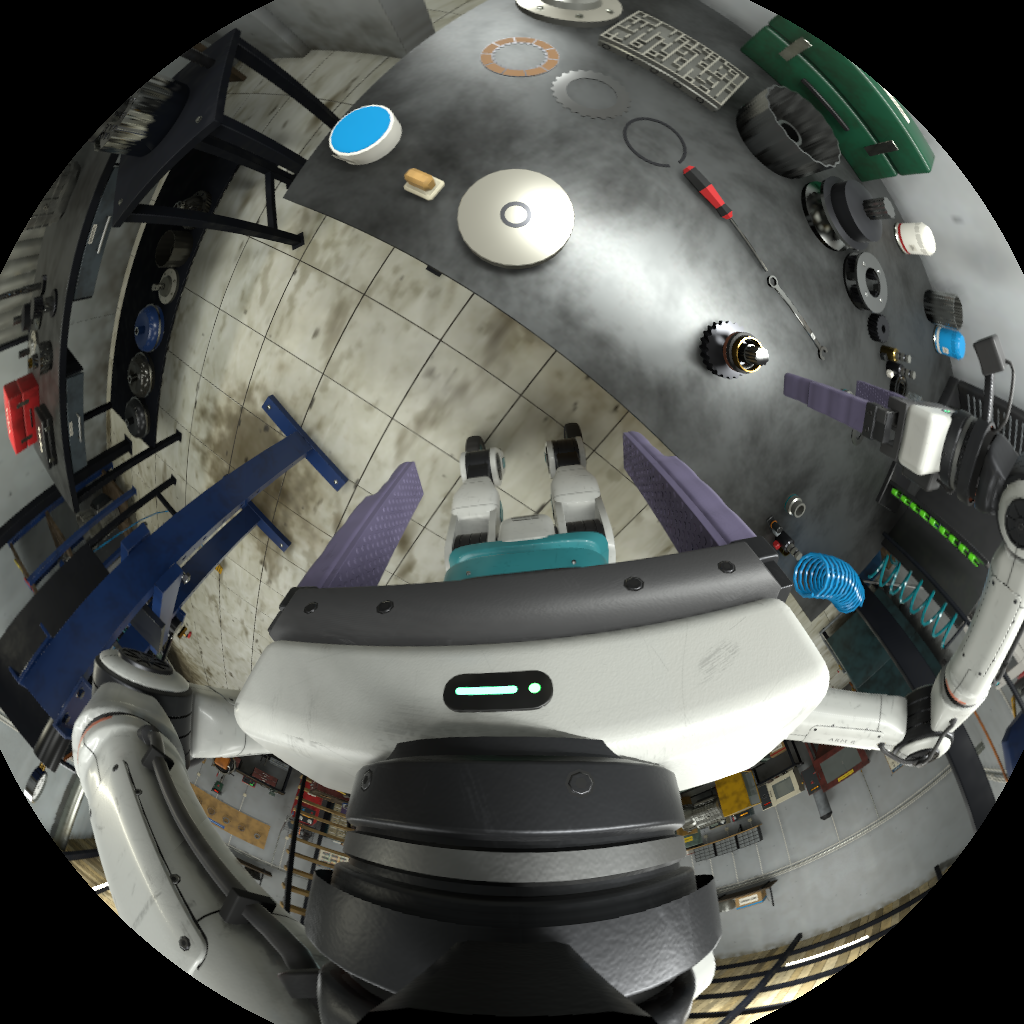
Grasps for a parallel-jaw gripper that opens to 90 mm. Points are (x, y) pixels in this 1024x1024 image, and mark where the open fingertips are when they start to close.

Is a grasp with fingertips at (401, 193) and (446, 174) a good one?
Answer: Yes

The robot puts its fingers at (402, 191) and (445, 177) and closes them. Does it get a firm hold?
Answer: Yes

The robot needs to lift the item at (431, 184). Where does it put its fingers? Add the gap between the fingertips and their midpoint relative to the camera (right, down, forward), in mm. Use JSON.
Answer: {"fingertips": [[399, 180], [447, 193]], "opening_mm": 76, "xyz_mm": [-119, -436, 296]}

